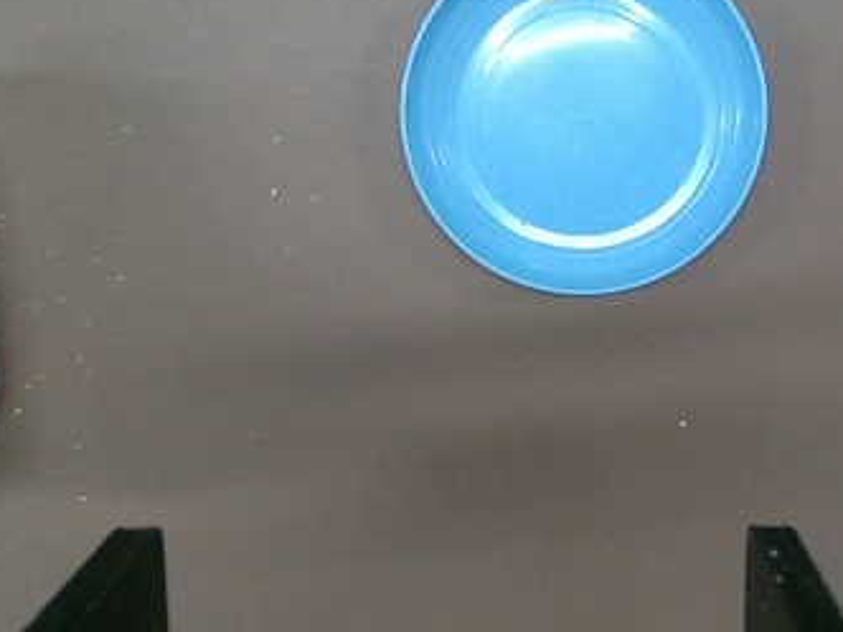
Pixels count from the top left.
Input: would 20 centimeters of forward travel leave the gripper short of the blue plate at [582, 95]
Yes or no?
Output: yes
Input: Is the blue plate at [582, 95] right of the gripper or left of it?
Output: Easy: right.
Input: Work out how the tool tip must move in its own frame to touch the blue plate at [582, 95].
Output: The gripper should go 4.4 centimeters to the right, 7.3 centimeters up and 39.0 centimeters forward.
